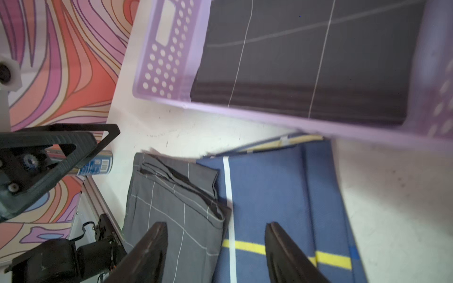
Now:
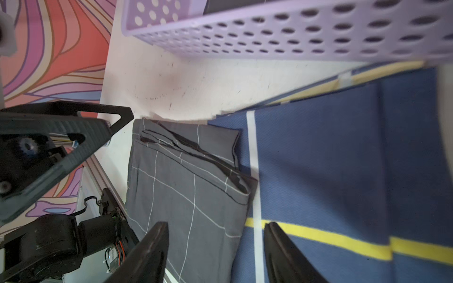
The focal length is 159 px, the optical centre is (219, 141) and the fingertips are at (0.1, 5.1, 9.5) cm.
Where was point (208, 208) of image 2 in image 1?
[194, 232]
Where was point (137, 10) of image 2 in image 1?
[145, 78]
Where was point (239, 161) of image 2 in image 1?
[218, 194]
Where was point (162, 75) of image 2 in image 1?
[161, 118]
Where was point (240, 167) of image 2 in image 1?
[219, 198]
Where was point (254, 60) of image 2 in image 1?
[230, 117]
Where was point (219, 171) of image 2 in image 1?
[202, 201]
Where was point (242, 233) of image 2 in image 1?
[219, 252]
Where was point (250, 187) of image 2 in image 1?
[224, 215]
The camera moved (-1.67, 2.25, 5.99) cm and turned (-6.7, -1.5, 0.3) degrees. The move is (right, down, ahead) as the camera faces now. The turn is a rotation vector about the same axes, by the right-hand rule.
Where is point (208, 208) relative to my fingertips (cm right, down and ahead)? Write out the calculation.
Match in image 1: (194, 232)
Lens distortion: small
With the camera's turn undone = (194, 232) rotated by (6.7, 1.5, -0.3) degrees = (200, 209)
Disparity in x = 200 - 208 = -8 px, too small to triangulate
Depth by eye: about 19.5 cm
Right of the camera: about -1.4 cm
Down from the camera: about 7.7 cm
From the fingertips = (right, down, depth) - fingertips = (-1.4, 7.7, 19.5) - (0.1, 5.1, 9.5) = (-1.5, 2.6, 10.0) cm
Between the fingers? no
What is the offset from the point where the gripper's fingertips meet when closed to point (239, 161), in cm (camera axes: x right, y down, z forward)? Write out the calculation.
Match in image 1: (218, 194)
Lens distortion: small
With the camera's turn undone = (218, 194) rotated by (6.7, 1.5, -0.3) degrees = (222, 174)
Disparity in x = 222 - 239 = -17 px
Pixels from centre = 222 - 219 = 3 px
Depth = (focal length * move right - pixels from centre * move ahead) / disparity = (159 * (-1.67) - 3 * 5.99) / (-17) = (-265.53 - 17.97) / (-17) = -283.5 / (-17) = 16.7 cm
Right of the camera = (x - centre x) * depth / focal length = (239 - 219) * 16.7 / 159 = 2.1 cm
Down from the camera = (y - centre y) * depth / focal length = (161 - 141) * 16.7 / 159 = 2.1 cm
From the fingertips = (right, down, depth) - fingertips = (2.1, 2.1, 16.7) - (0.1, 5.1, 9.5) = (2.0, -3.0, 7.2) cm
Between the fingers? no
